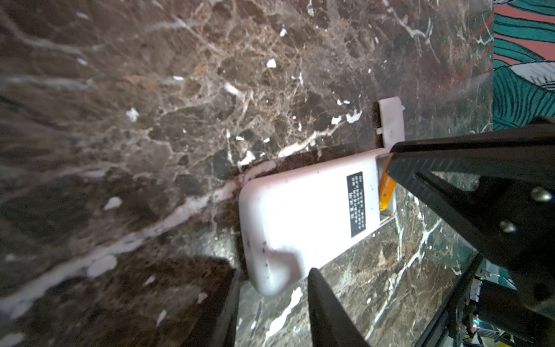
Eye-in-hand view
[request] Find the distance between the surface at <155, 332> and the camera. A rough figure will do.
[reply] around 8 cm
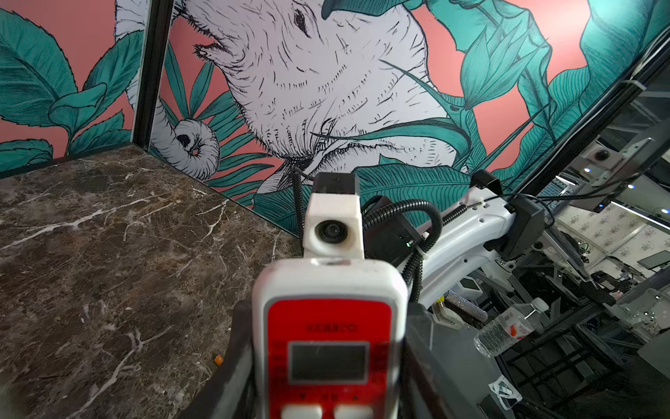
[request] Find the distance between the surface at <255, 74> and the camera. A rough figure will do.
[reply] around 61 cm
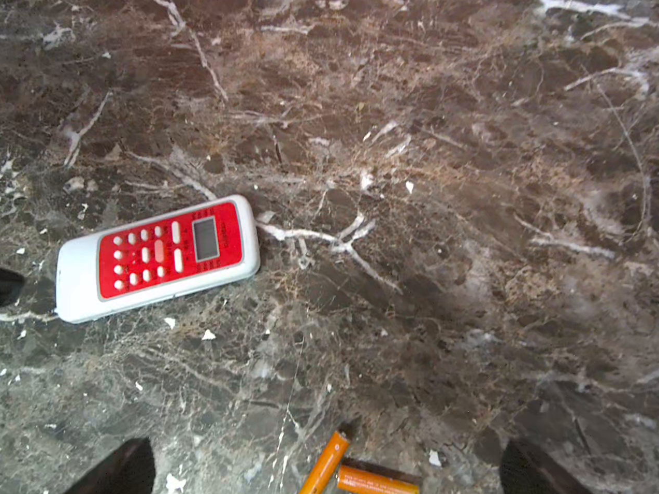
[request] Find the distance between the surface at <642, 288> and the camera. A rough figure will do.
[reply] around 21 cm
